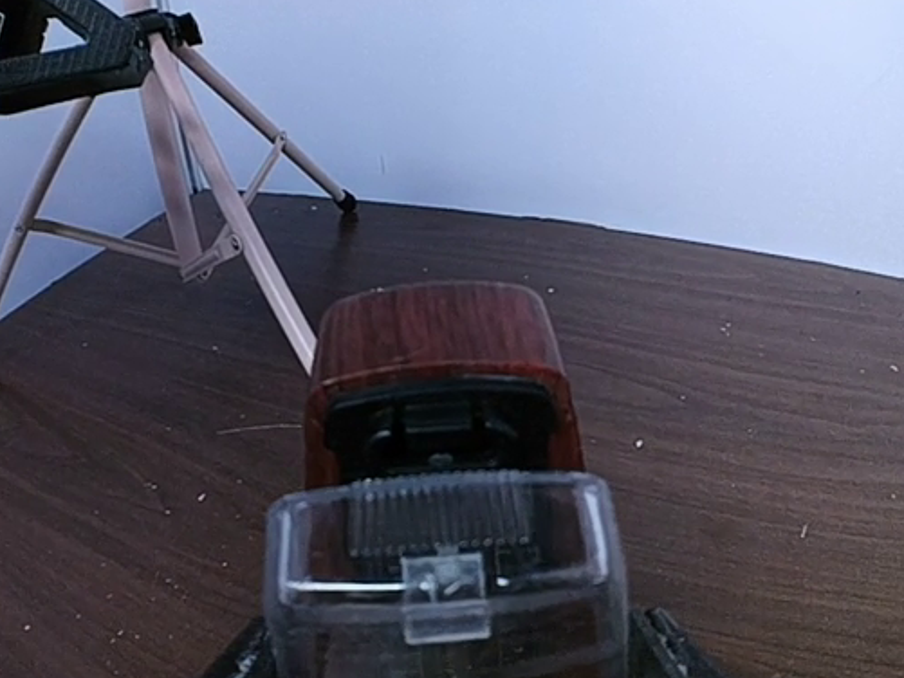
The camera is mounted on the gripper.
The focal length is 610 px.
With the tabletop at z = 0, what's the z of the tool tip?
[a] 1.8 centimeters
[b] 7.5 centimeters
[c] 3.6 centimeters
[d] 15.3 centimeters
d
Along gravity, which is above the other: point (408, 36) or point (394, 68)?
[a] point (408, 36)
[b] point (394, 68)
a
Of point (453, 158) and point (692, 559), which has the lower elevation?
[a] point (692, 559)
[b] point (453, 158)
a
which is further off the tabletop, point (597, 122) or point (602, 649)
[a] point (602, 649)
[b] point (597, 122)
a
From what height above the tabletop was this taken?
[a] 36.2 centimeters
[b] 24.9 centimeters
b
